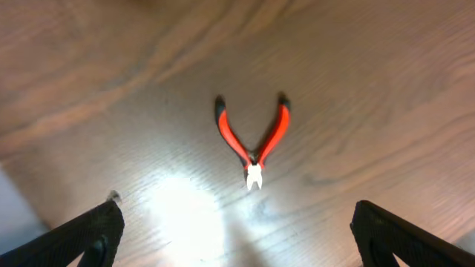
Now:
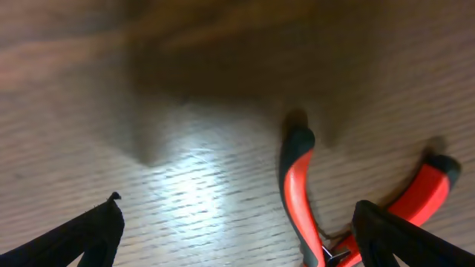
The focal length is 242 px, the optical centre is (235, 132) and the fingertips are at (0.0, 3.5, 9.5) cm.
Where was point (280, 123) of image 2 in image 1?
[211, 102]
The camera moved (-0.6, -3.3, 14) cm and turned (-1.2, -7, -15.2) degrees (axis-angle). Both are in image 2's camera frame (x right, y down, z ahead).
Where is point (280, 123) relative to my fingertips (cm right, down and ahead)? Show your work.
Same point in image 1: (211, 102)
Lens distortion: small
Corrected for the turn = (211, 102) rotated by (1.2, 7, 15.2) degrees = (250, 96)
Parallax in x = 250 - 280 = -30 px
Pixels from centre = 250 - 235 = 15 px
Depth = (focal length * move right - pixels from centre * move ahead) / parallax = (242 * (-0.6) - 15 * 14) / (-30) = (-145.2 - 210) / (-30) = -355.2 / (-30) = 11.8 cm
Right of the camera = (x - centre x) * depth / focal length = (280 - 235) * 11.8 / 242 = 2.2 cm
Down from the camera = (y - centre y) * depth / focal length = (123 - 132) * 11.8 / 242 = -0.4 cm
Offset = (right, down, depth) - fingertips = (2.2, -0.4, 11.8) - (0.0, 3.5, 9.5) = (2.2, -3.9, 2.3) cm
Between the fingers? no
